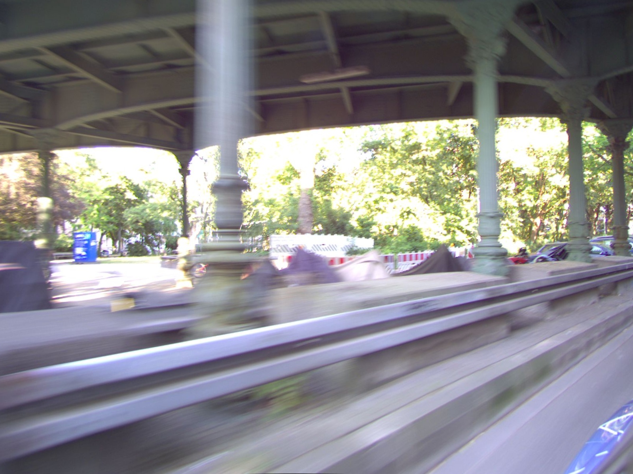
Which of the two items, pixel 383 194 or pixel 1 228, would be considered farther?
pixel 1 228

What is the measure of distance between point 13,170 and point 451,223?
2807 cm

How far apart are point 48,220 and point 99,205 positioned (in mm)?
49406

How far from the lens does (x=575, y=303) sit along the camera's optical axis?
6414 millimetres

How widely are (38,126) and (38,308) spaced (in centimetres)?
512

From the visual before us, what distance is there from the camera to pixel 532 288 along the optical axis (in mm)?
5140

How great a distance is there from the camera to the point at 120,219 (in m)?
47.5

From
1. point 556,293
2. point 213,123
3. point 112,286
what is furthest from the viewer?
point 556,293

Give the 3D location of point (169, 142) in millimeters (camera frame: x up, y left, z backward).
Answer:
(3184, 5150, -13477)

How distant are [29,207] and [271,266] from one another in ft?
92.5

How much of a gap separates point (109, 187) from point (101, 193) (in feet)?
16.2

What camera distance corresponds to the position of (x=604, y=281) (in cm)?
727

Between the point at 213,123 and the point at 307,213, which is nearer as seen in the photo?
the point at 213,123

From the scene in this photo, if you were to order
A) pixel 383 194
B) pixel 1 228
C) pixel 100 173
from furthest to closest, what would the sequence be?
pixel 100 173, pixel 1 228, pixel 383 194

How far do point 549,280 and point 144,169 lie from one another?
46164 millimetres

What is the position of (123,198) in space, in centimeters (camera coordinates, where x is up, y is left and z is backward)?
(486, 2495, -4950)

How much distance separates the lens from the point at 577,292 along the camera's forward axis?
6502mm

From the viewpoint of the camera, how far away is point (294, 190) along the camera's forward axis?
69.7ft

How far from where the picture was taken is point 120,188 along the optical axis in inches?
2083

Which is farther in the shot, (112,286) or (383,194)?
(383,194)

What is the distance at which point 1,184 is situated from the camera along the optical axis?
2289cm

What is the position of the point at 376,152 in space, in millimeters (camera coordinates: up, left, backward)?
(6191, -4524, -30133)

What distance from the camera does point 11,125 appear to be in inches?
433
